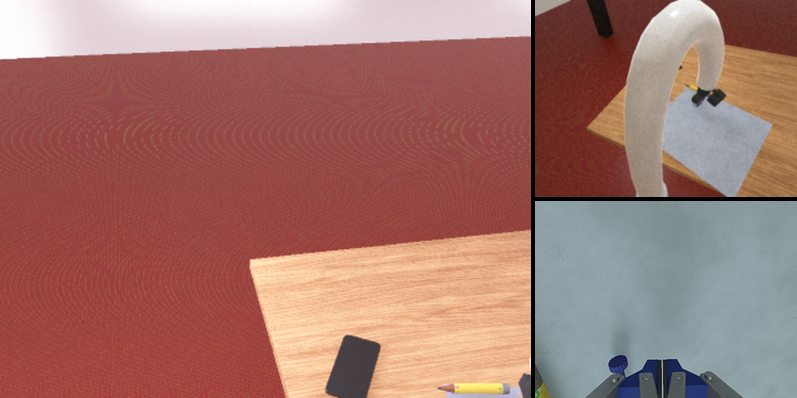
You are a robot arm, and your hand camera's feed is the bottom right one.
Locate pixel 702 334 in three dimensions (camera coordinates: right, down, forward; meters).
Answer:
(0.026, 0.024, 0.107)

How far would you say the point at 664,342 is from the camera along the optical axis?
0.346 ft

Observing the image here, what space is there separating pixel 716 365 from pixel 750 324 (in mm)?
41

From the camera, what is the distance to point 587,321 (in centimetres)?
9.5

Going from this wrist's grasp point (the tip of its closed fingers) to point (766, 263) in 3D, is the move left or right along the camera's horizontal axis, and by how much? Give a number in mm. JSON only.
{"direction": "right", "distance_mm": 67}

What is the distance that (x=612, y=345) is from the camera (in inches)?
4.01

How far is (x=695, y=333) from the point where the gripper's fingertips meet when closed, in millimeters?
33

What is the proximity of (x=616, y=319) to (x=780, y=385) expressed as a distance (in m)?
0.149

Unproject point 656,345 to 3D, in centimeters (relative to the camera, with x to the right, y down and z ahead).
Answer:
(-0.6, 3.2, 10.6)

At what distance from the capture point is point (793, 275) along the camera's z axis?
101 mm

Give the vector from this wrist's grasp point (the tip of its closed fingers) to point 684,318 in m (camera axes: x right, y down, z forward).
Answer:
(0.015, -0.031, 0.008)

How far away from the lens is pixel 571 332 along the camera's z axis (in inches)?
3.77

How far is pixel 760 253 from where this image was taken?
0.094 m

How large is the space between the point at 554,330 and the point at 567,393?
0.167 ft

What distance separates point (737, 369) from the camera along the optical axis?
0.120 metres

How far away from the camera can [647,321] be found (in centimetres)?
9.9

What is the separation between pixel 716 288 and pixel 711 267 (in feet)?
0.045

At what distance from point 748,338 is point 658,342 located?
0.068 metres

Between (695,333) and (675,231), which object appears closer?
(675,231)

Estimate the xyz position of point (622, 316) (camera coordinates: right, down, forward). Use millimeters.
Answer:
(-28, 11, 96)

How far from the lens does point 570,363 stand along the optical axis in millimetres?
102
